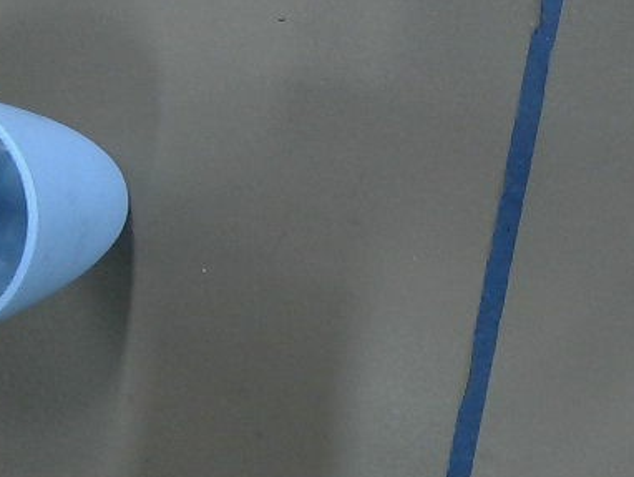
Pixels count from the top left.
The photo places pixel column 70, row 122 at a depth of 336 millimeters.
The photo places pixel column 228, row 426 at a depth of 340 millimeters.
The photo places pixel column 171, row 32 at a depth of 326 millimeters.
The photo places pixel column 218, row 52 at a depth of 325 millimeters.
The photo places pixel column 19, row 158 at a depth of 233 millimeters.
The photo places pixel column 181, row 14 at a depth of 325 millimeters.
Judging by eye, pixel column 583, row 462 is 322 millimeters from the camera.
